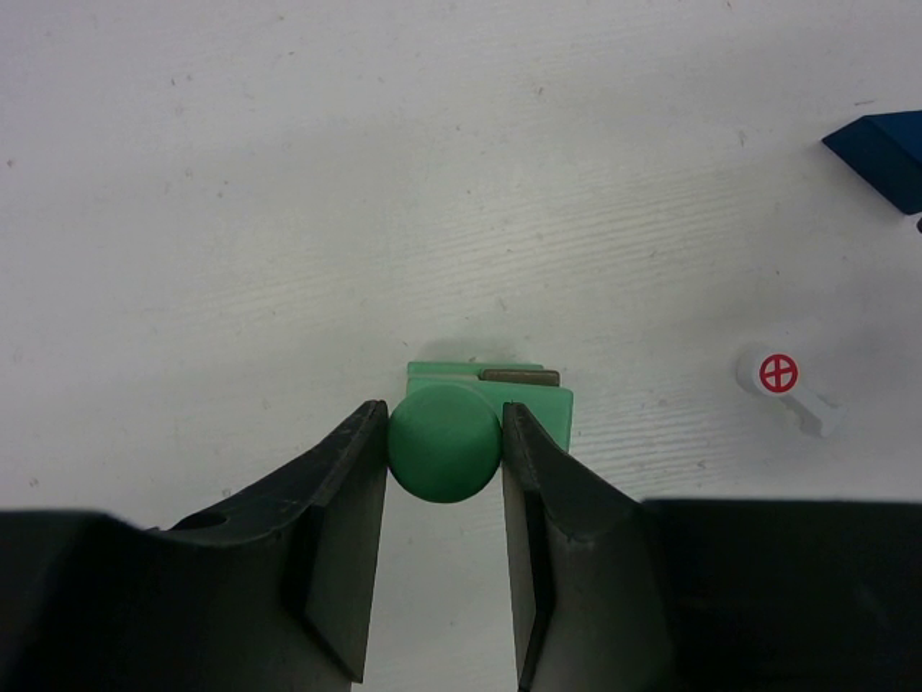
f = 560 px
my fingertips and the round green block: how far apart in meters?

0.012

